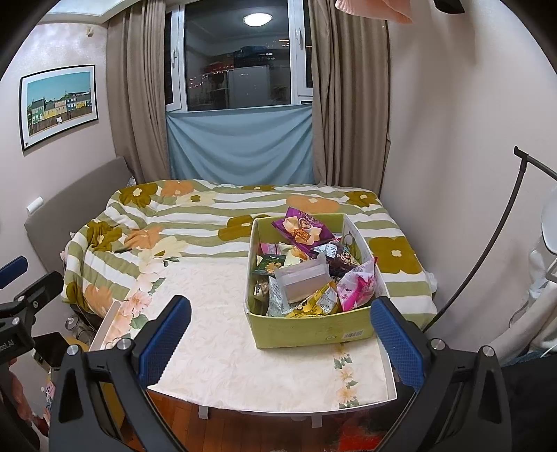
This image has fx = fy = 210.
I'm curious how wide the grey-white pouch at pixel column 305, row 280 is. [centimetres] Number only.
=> 5.9
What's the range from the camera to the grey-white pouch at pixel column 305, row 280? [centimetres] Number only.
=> 36.8
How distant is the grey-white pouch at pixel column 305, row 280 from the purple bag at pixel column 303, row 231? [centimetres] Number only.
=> 13.2
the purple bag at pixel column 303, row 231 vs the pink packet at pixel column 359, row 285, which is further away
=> purple bag
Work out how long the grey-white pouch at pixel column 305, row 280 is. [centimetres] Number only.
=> 9.4
